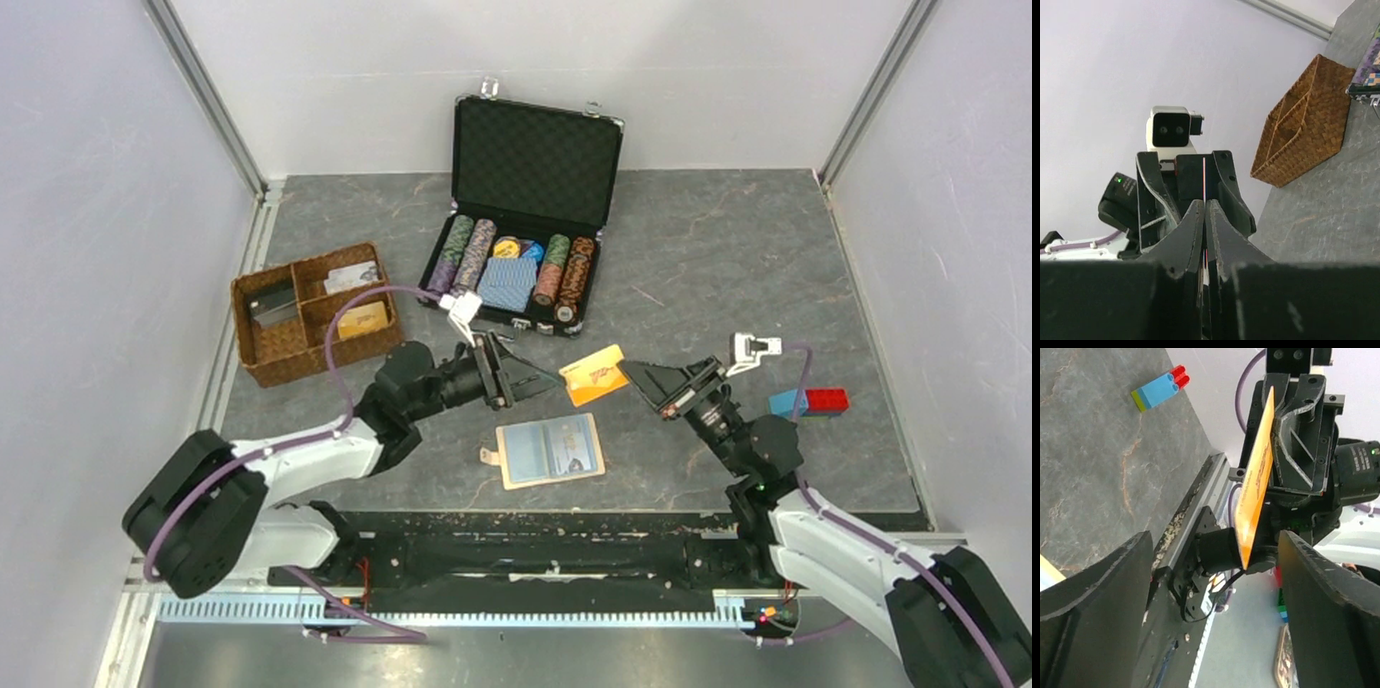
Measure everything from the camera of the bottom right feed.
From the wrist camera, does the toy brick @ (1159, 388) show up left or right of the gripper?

left

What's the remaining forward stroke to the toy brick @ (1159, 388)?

35.9 centimeters

